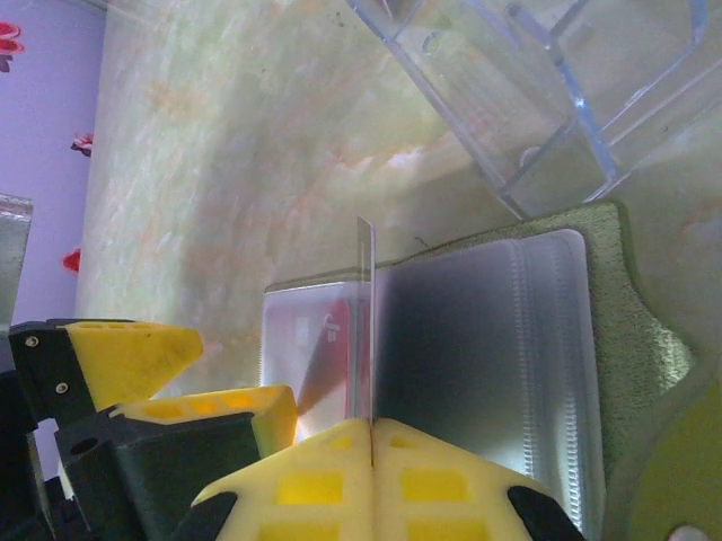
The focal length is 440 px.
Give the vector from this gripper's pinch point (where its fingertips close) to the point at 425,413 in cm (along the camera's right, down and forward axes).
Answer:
(1.6, 0.4, 3.2)

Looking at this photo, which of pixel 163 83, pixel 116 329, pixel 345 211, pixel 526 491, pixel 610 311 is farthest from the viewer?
pixel 163 83

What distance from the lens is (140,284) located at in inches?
13.92

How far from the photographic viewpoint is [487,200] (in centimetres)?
12.8

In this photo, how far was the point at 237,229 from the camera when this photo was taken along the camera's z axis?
240mm

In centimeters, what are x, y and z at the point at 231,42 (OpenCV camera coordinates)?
(-8.4, -14.5, 27.6)

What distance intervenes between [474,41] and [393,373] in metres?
0.108

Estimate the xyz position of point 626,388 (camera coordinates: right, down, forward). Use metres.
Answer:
(0.057, 0.026, 0.095)

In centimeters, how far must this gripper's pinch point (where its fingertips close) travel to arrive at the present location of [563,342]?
5.0

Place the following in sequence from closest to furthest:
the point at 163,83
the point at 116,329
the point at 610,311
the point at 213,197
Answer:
the point at 610,311, the point at 116,329, the point at 213,197, the point at 163,83

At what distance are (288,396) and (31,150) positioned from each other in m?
0.641

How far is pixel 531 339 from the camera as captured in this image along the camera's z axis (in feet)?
0.346

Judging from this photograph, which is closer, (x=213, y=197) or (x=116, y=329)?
(x=116, y=329)

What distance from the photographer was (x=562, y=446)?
0.098m

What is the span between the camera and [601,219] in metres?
0.102

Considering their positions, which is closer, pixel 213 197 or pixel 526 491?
pixel 526 491

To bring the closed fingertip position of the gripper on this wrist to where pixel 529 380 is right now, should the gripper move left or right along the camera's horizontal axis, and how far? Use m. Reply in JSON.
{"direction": "right", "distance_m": 0.038}

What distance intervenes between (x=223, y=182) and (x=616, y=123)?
21.2 cm

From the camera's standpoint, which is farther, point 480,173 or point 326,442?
point 480,173

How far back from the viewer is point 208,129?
28.8cm

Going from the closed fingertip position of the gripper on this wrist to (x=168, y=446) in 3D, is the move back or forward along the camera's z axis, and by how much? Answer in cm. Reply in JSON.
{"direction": "forward", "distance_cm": 1.9}

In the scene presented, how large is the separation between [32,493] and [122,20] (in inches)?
22.58

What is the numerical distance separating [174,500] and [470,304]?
3.70 inches

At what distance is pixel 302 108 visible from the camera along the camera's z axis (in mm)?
206

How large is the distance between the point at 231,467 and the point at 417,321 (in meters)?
0.068

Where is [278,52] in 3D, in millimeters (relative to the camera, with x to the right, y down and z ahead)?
(-45, -115, 230)

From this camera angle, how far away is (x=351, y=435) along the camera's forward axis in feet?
0.270
